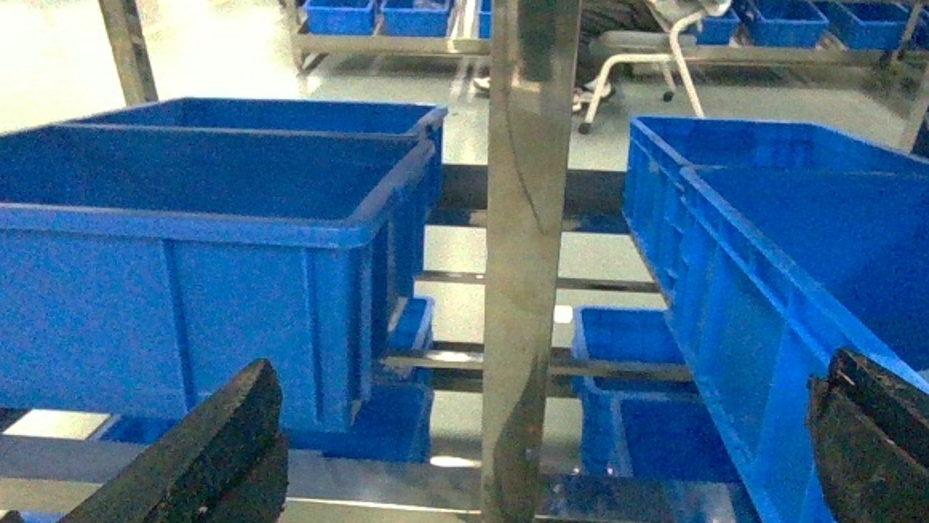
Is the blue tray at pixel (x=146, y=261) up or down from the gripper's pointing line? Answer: Down.
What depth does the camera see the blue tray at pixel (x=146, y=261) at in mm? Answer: Roughly 443mm.
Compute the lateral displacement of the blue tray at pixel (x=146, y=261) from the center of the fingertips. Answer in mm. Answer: Left by 247mm.
